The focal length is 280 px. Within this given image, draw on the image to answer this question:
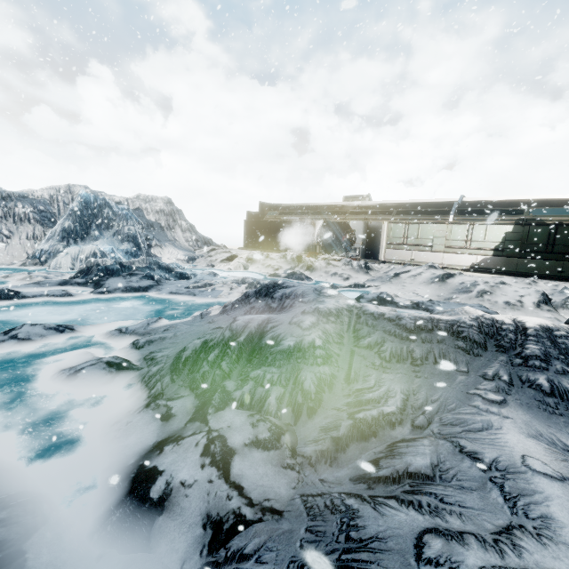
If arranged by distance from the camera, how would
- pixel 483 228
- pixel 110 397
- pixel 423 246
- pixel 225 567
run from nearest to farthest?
pixel 225 567
pixel 110 397
pixel 483 228
pixel 423 246

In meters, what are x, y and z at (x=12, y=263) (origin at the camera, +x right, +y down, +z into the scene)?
(-16.10, -1.24, 16.86)

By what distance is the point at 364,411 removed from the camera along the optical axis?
327 centimetres

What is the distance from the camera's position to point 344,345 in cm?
457

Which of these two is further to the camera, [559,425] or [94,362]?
[94,362]

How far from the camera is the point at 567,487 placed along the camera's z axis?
2.21 metres

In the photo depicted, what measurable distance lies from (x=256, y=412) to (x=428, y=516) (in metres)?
2.11

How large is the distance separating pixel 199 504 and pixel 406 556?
1.80 m

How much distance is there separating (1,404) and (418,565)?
19.5ft

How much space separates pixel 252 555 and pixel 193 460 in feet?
3.67

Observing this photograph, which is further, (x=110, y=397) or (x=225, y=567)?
(x=110, y=397)

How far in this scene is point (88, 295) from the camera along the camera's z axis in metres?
10.8

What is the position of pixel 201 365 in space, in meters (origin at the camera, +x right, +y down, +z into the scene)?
(-1.35, 1.32, 4.61)

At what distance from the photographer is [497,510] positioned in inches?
83.1

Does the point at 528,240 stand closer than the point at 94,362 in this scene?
No

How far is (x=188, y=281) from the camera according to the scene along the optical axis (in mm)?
14375

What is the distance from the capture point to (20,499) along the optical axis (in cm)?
286

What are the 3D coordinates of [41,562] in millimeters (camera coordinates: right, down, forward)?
(-2000, 2285, 2340)

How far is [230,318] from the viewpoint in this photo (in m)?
6.75

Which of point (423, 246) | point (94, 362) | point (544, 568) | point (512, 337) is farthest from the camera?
point (423, 246)

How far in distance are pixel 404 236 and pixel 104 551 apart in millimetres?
19882

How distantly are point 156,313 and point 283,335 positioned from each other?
6489mm

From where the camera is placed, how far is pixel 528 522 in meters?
1.99
